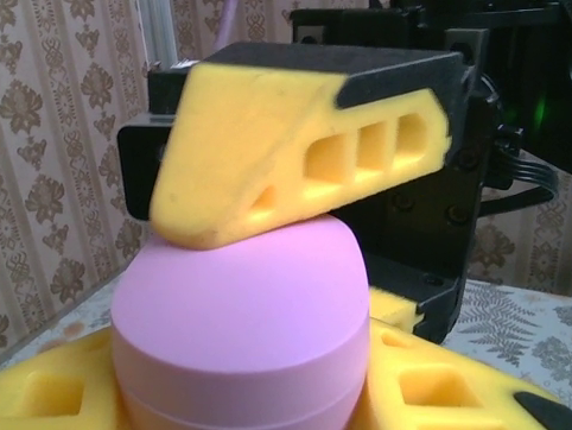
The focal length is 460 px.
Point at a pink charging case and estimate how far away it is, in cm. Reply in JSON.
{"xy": [241, 339], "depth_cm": 6.0}
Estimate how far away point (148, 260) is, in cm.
7.7
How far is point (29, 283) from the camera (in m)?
0.653
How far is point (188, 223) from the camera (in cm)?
7.7
